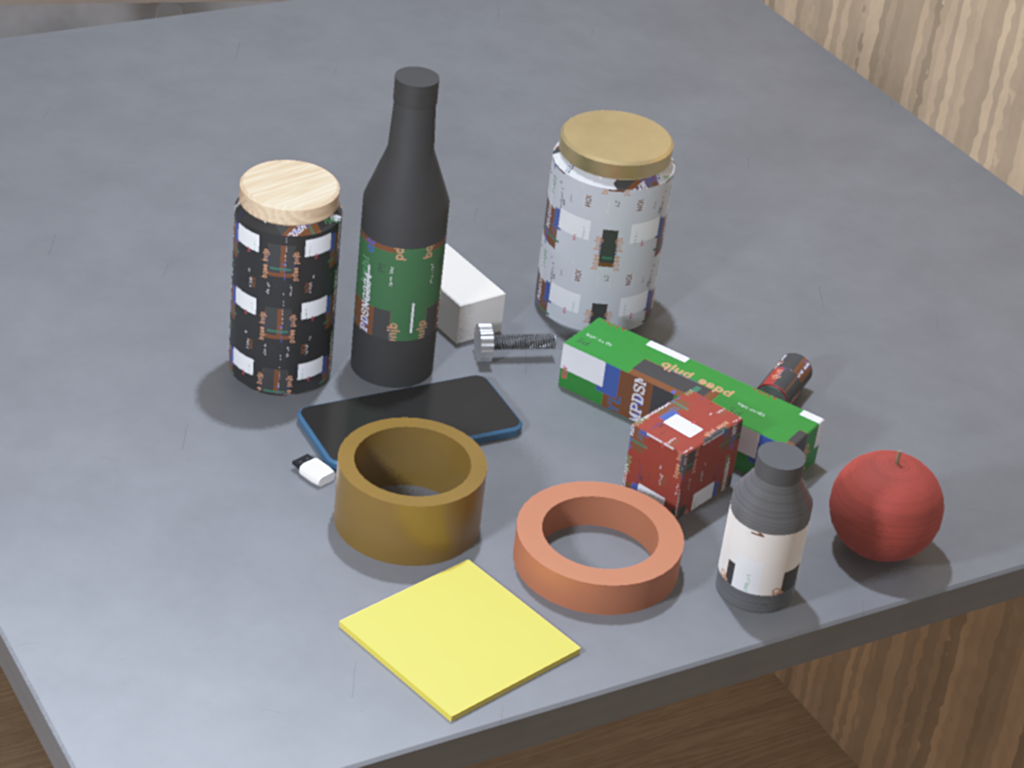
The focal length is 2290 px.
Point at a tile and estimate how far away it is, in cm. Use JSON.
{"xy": [459, 639], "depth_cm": 140.0}
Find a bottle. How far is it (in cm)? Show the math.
Pixel: (402, 244)
Opposite edges: (361, 223), (446, 231)
Span in the image = sqrt((446 - 361)**2 + (231 - 223)**2) = 85 px
Physical span ~ 5.8 cm
Distance from the camera = focal length * physical span / span in the image = 2290 * 5.8 / 85 = 156.3 cm
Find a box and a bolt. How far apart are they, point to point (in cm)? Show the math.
Box: pixel (683, 452), depth ~ 149.8 cm
Bolt: pixel (506, 342), depth ~ 166.0 cm
Gap across the image ~ 13.8 cm
Depth gap = 166.0 - 149.8 = 16.2 cm
Distance = sqrt(gap across the image**2 + depth gap**2) = sqrt(13.8**2 + 16.2**2) = 21.3 cm
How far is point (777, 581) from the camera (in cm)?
144.5
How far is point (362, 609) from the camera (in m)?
1.42
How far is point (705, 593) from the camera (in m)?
1.47
